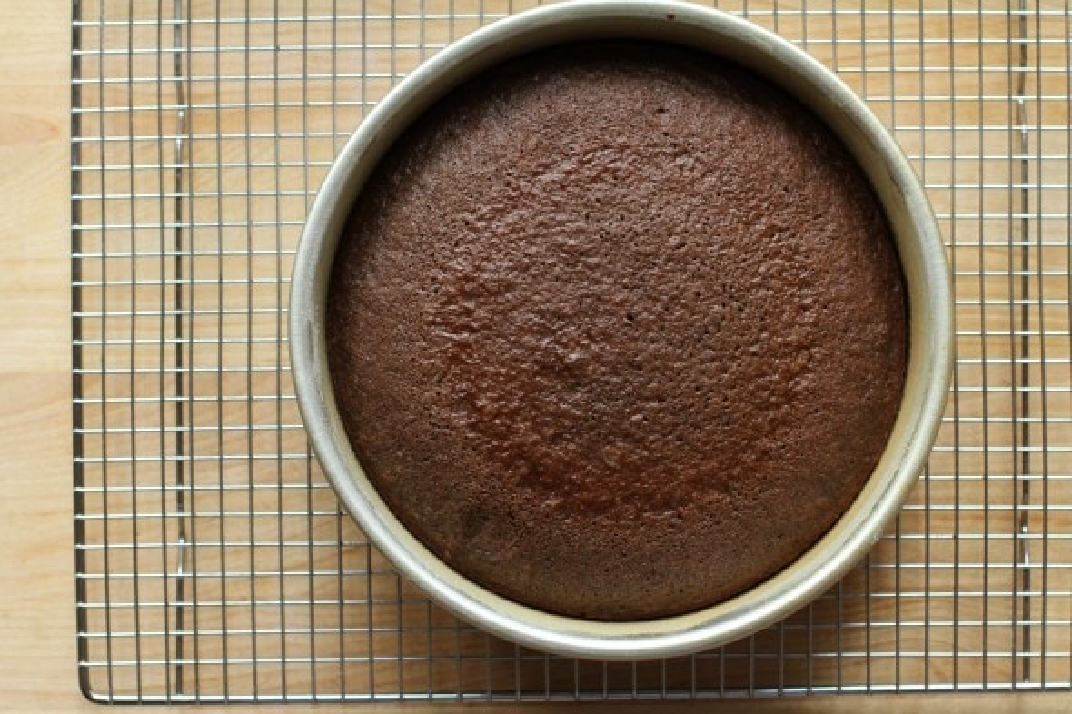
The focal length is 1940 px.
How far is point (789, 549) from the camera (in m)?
0.762
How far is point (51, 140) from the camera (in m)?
0.827
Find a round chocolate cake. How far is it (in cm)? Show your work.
Pixel: (616, 331)
Edges: (333, 298), (905, 358)
Size in the image = √((905 - 333)² + (358 - 298)²) = 575 px
Real size ≈ 22.2 cm
Distance = focal length · real size / size in the image = 1940 · 22.2 / 575 = 74.9 cm
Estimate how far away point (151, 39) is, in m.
0.819
